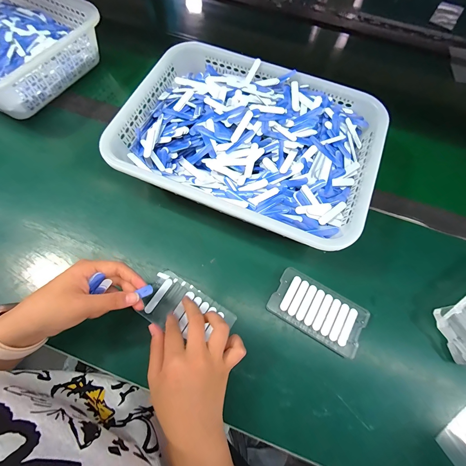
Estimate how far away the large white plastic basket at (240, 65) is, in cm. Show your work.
Endpoints: (102, 131), (366, 219)
Real size ≈ 43.7 cm
Apparent size = sqrt((366 - 102)^2 + (219 - 131)^2) = 278 px
Focal length ≈ 240 px
Depth = focal length * real size / apparent size = 240 * 43.7 / 278 = 37.7 cm
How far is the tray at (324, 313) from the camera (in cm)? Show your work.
Endpoints: (271, 295), (358, 345)
Real size ≈ 13.6 cm
Apparent size = sqrt((358 - 271)^2 + (345 - 295)^2) = 100 px
Depth = focal length * real size / apparent size = 240 * 13.6 / 100 = 32.6 cm
